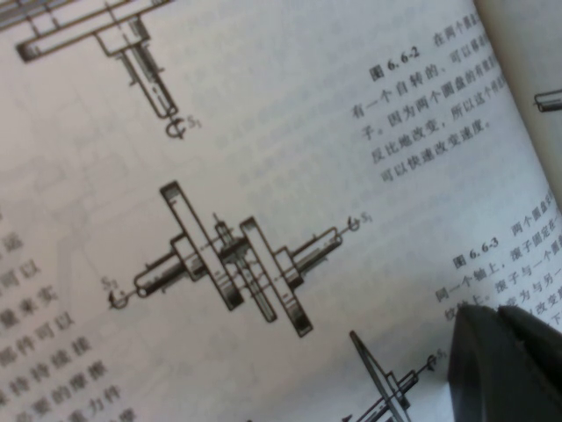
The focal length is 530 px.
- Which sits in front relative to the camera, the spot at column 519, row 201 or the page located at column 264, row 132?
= page located at column 264, row 132
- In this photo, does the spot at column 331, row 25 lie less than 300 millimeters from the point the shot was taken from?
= Yes
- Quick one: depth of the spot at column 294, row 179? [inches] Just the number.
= 3.8
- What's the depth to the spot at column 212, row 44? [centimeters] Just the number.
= 9.7
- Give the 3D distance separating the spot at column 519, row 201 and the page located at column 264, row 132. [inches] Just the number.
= 2.4
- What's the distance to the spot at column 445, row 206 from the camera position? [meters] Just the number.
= 0.109
